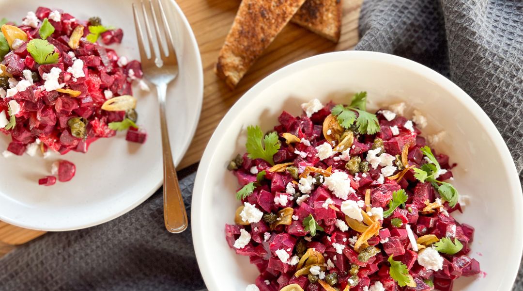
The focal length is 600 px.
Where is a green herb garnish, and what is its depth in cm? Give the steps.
Pixel: (431, 174)
Endpoints: (420, 149), (455, 205)
Apparent size = √((455 - 420)² + (205 - 149)²) = 66 px
True size ≈ 4.7 cm
Depth = focal length · true size / apparent size = 600 · 4.7 / 66 = 42.7 cm
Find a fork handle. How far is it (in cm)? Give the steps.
Pixel: (170, 176)
Endpoints: (159, 85), (177, 232)
Apparent size = √((177 - 159)² + (232 - 85)²) = 148 px
True size ≈ 11.5 cm
Depth = focal length · true size / apparent size = 600 · 11.5 / 148 = 46.6 cm
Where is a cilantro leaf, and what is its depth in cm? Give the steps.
Pixel: (259, 146)
Endpoints: (247, 130), (273, 160)
Apparent size = √((273 - 247)² + (160 - 130)²) = 40 px
True size ≈ 2.9 cm
Depth = focal length · true size / apparent size = 600 · 2.9 / 40 = 43.5 cm
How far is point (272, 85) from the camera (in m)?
0.430
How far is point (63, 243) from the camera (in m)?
0.529
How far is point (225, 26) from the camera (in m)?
0.534
